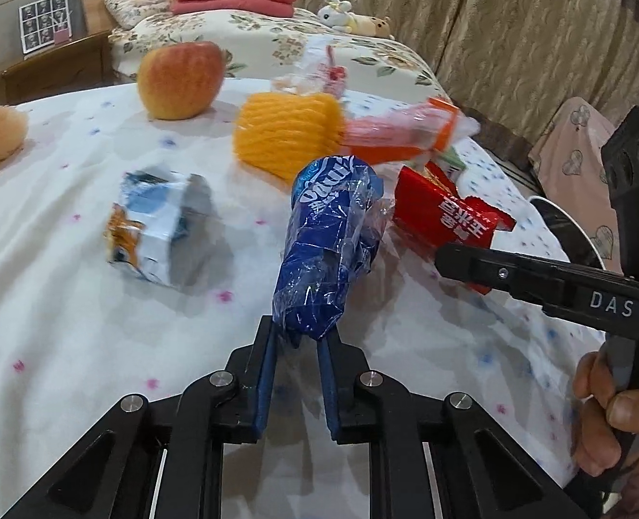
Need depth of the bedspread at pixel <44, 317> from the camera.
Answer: 9.7 centimeters
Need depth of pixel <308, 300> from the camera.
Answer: 10.2 centimeters
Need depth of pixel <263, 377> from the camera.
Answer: 8.1 centimeters
